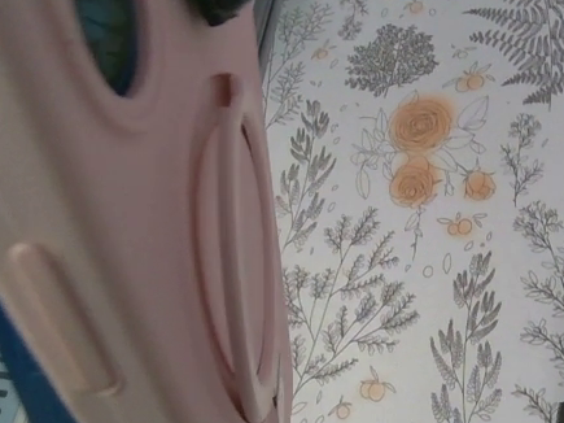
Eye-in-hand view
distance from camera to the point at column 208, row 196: 6.9 centimeters.
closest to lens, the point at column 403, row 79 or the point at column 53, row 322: The point at column 53, row 322.
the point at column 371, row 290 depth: 30.4 centimeters.
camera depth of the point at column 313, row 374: 29.8 centimeters.
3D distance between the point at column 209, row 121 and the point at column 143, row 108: 1.8 centimeters.
